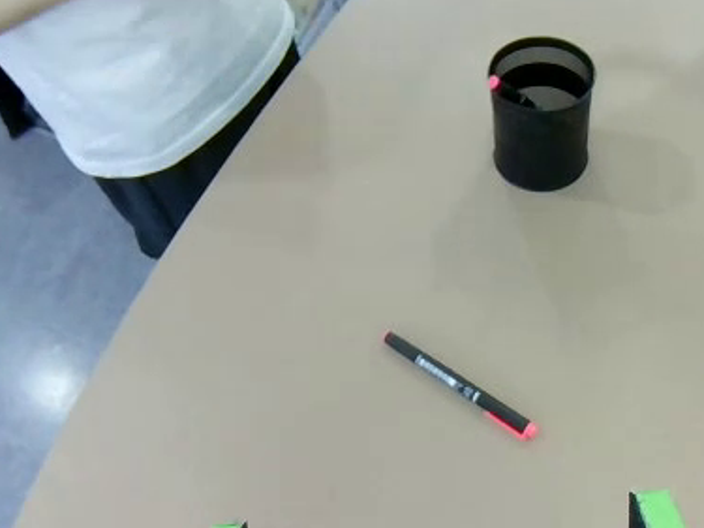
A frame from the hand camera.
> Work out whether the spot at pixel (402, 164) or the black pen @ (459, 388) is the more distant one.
spot at pixel (402, 164)
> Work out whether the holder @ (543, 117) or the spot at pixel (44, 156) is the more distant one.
spot at pixel (44, 156)
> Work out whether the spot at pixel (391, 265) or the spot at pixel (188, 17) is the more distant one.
spot at pixel (188, 17)
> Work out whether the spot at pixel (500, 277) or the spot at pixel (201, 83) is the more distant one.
spot at pixel (201, 83)
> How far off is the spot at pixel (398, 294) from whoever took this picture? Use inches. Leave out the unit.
21.2
